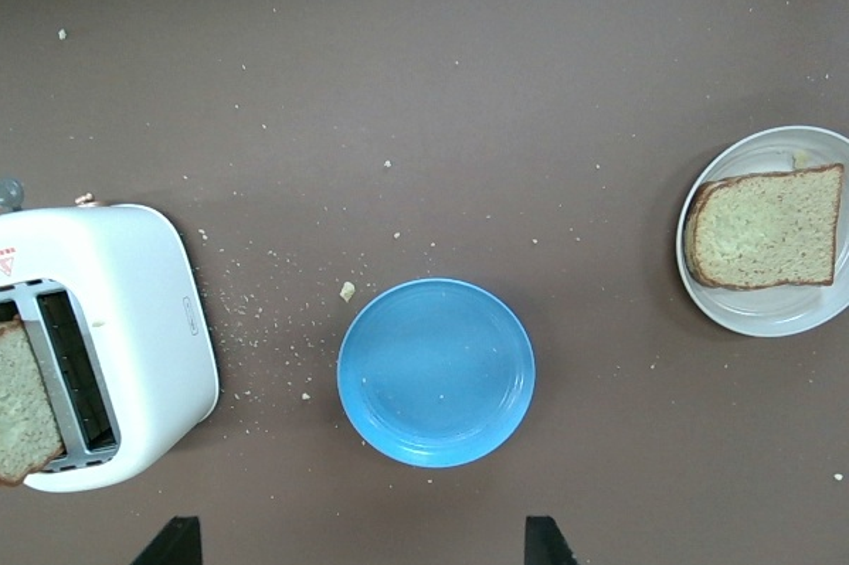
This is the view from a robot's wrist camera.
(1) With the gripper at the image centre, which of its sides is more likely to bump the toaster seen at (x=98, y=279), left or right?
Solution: Left
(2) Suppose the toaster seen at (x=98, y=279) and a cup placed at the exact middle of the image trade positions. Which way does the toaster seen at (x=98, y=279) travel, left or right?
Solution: Right
